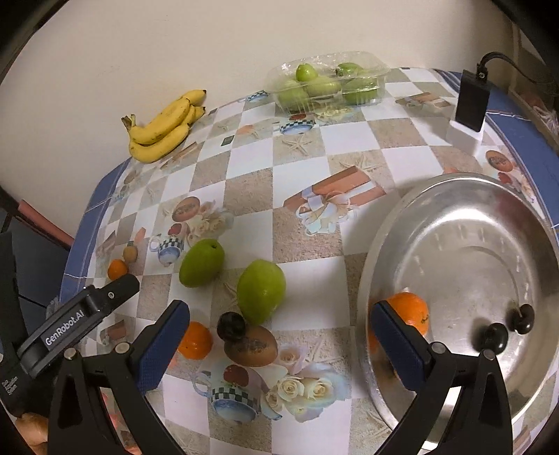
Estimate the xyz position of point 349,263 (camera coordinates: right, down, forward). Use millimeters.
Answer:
(61, 20, 178)

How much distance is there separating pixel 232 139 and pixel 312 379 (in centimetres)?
34.1

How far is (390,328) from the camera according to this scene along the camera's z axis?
8.5 cm

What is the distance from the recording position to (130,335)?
22.6cm

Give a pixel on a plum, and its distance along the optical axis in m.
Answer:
[231, 326], 0.168 m

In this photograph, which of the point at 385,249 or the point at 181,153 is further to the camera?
the point at 181,153

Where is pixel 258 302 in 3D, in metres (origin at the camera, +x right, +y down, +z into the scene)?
(-0.015, 0.047, 0.159)

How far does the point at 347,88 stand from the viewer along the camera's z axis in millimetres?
232

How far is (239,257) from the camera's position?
21.8 centimetres

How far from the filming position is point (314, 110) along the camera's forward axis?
285mm

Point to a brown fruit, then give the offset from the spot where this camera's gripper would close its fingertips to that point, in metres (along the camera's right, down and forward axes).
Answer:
[252,347], offset (-0.024, 0.058, 0.046)

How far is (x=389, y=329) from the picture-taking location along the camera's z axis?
0.09 m

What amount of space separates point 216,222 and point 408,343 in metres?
0.23

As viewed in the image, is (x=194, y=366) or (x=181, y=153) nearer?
(x=194, y=366)

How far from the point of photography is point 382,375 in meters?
0.11

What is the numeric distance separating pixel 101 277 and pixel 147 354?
387 mm

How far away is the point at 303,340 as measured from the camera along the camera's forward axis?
164mm

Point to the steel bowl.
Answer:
(465, 224)

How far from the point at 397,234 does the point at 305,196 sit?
0.343ft

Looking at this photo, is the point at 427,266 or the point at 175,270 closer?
the point at 427,266
